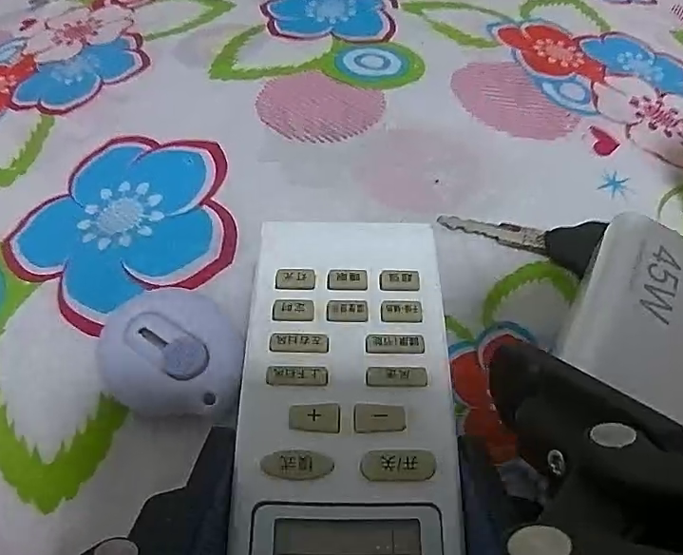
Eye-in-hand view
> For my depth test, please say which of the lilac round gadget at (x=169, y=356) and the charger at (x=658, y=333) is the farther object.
the lilac round gadget
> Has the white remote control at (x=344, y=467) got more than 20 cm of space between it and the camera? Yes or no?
no
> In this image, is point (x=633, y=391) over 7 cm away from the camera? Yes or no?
yes
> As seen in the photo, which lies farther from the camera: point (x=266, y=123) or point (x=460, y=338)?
point (x=266, y=123)
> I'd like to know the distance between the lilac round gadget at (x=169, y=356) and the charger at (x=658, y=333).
roughly 11.9 cm
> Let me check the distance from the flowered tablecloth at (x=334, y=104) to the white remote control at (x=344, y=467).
roughly 17.0 cm
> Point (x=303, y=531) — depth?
roughly 9.8 cm
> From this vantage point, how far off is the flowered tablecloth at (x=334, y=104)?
roughly 23.8 cm
